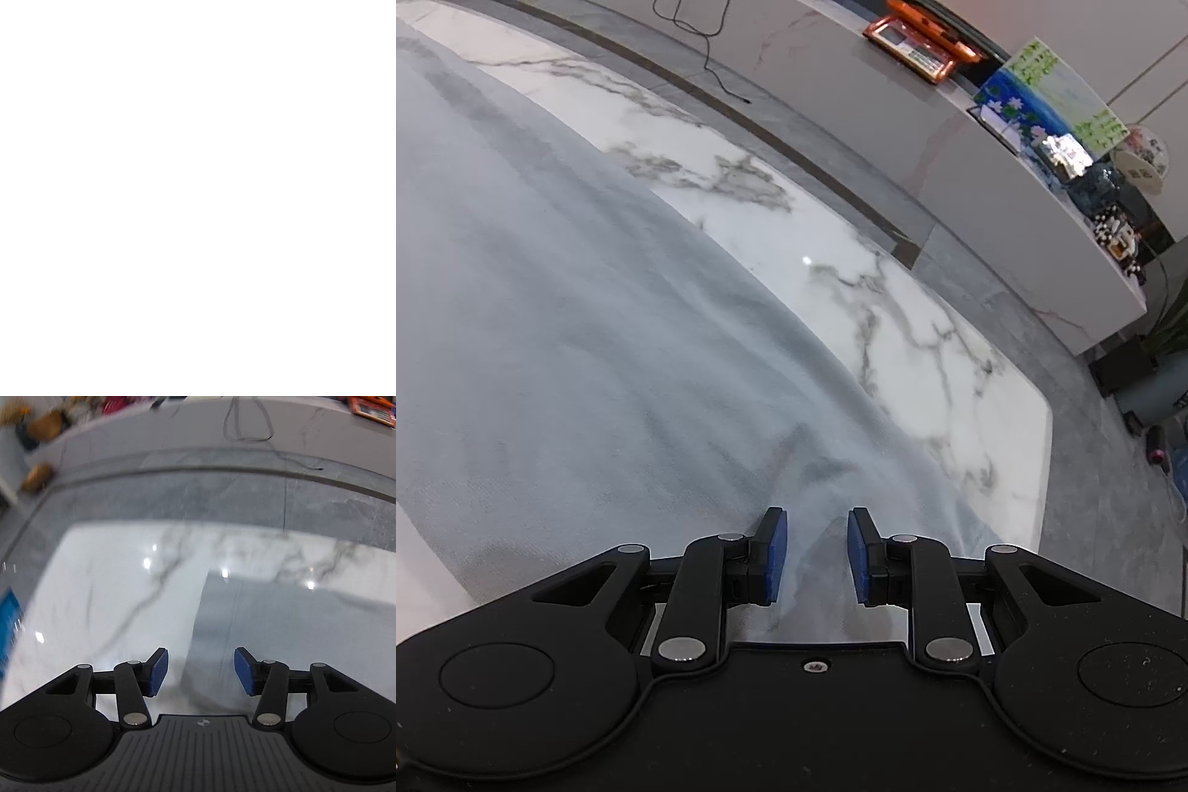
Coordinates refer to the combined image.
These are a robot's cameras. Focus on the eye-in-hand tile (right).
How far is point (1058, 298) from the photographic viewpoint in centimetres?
112.3

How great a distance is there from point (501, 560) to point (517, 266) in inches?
4.57

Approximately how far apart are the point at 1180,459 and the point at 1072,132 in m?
1.365

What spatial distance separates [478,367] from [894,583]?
155 millimetres

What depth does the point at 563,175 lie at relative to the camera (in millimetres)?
188

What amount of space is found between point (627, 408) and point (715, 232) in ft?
0.382

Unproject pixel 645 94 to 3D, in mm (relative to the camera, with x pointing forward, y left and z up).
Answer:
(254, 103, 208)

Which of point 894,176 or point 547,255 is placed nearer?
point 547,255

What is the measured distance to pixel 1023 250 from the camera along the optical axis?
42.67 inches

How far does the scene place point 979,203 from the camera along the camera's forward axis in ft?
3.455

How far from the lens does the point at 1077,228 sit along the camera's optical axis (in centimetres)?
95.7

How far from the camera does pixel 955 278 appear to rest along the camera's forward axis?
1070 millimetres

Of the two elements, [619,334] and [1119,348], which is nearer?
[619,334]

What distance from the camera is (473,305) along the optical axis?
146 mm

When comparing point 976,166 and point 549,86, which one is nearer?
point 549,86

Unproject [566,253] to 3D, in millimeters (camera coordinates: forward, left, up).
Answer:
(174, 98, 62)

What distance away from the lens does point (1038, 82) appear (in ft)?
2.931
